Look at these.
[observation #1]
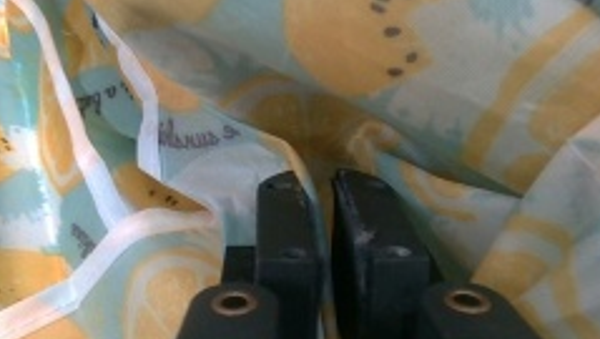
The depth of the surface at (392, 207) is 9.1 cm.
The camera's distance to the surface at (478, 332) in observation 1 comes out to 6.5 cm.
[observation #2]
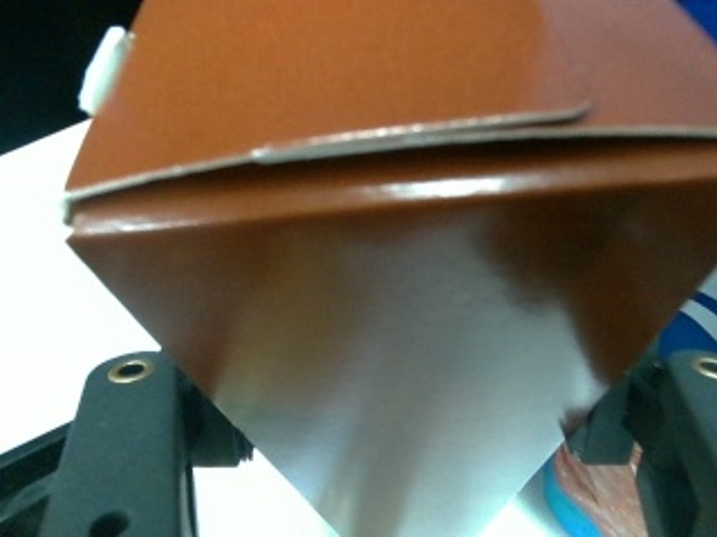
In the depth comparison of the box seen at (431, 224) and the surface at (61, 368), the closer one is the box seen at (431, 224).
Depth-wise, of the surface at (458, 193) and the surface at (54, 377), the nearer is the surface at (458, 193).
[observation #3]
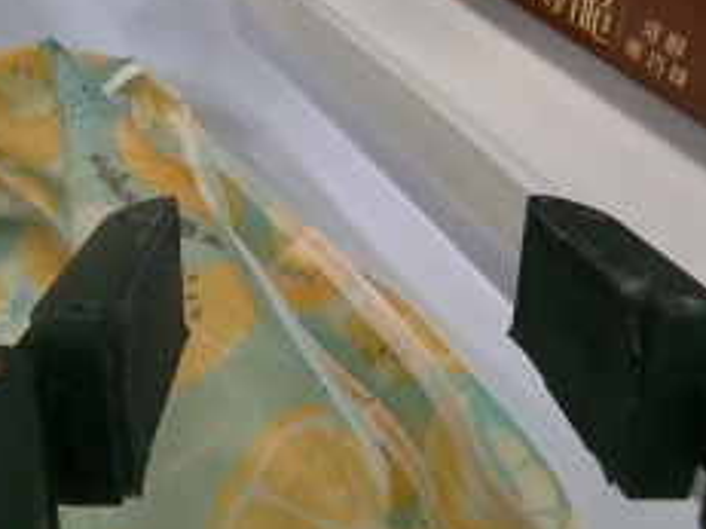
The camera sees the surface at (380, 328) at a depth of 17.2 cm.
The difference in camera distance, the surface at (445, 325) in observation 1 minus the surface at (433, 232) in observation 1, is -3.0 cm.
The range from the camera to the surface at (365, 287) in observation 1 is 7.7 cm.
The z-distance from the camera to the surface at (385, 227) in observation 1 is 8.4 cm.
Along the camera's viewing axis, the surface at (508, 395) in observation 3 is 18.9 cm out.
